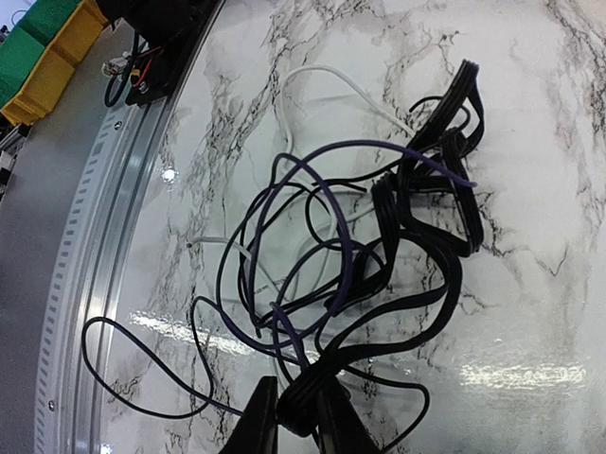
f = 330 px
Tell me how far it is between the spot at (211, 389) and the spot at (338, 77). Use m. The distance is about 0.199 meters.
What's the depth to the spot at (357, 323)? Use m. Estimated at 0.132 meters.
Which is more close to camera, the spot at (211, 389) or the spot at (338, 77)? The spot at (211, 389) sits closer.
